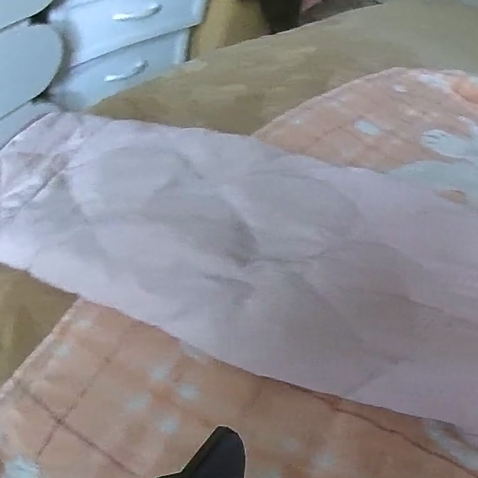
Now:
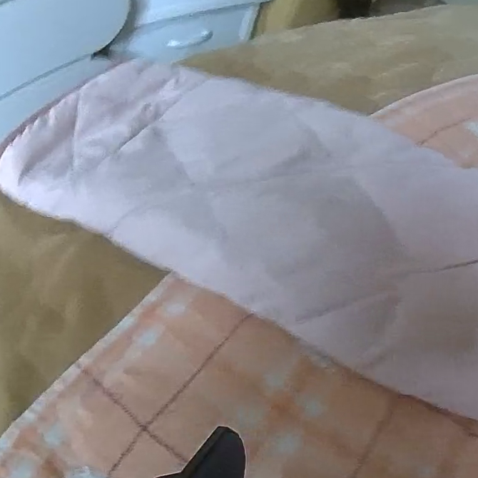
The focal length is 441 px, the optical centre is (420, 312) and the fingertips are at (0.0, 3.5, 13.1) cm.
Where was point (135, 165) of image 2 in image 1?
[44, 211]
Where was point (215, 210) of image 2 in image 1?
[101, 239]
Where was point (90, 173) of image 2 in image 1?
[10, 222]
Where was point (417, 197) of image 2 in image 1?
[282, 202]
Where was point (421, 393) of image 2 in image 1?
[280, 375]
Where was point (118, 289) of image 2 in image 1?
[40, 314]
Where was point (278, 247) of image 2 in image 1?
[150, 263]
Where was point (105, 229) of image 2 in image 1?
[25, 266]
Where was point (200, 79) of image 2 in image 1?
[101, 124]
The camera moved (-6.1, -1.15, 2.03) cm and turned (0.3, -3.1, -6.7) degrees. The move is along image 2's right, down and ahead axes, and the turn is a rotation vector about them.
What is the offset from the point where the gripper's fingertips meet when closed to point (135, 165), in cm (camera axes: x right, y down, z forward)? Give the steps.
In image 1: (44, 211)
Lens distortion: too large to triangulate
Depth by eye ≈ 16.8 cm
Right of the camera ≈ -13.5 cm
Down from the camera ≈ -7.0 cm
Offset = (right, down, depth) − fingertips = (-13.5, -7.0, 16.8) − (0.0, 3.5, 13.1) = (-13.5, -10.5, 3.7) cm
Between the fingers? no
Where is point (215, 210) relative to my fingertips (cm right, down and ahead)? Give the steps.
In image 1: (101, 239)
Lens distortion: too large to triangulate
Depth by eye ≈ 16.9 cm
Right of the camera ≈ -8.7 cm
Down from the camera ≈ -4.3 cm
Offset = (right, down, depth) − fingertips = (-8.7, -4.3, 16.9) − (0.0, 3.5, 13.1) = (-8.7, -7.8, 3.8) cm
Between the fingers? no
